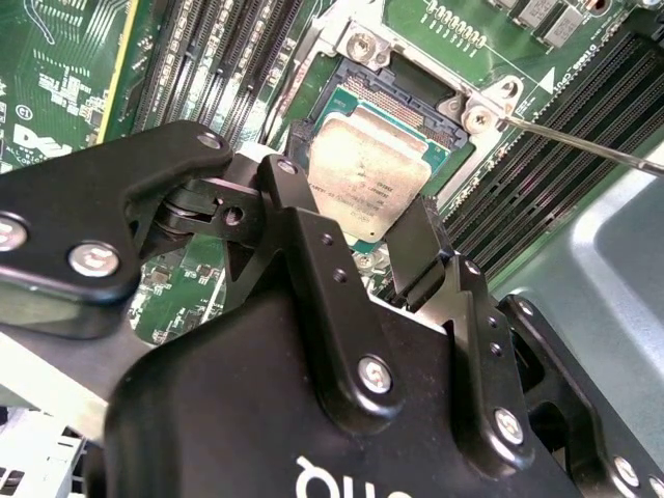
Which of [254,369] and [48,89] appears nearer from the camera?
[254,369]

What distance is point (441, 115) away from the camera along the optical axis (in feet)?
0.461

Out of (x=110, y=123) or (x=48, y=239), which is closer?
(x=48, y=239)

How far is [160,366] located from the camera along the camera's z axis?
0.193ft

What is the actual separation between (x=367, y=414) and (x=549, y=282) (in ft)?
0.465

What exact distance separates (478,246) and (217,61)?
4.97 inches

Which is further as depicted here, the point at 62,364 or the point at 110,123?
the point at 110,123

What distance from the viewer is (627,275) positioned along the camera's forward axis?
14.9 centimetres

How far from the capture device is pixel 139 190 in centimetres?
8.2

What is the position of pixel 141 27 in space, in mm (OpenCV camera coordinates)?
(-47, -55, 103)

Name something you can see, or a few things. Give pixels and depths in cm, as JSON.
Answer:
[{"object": "socket", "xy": [386, 99], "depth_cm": 13.5}]

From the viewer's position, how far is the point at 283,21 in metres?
0.124

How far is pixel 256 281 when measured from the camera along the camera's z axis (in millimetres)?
102

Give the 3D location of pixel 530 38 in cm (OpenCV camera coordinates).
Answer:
(6.3, -6.6, 12.8)

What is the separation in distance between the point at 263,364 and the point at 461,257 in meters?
0.078

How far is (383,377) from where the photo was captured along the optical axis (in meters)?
0.068

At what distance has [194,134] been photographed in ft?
0.350

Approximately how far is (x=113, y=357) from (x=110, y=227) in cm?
2.2
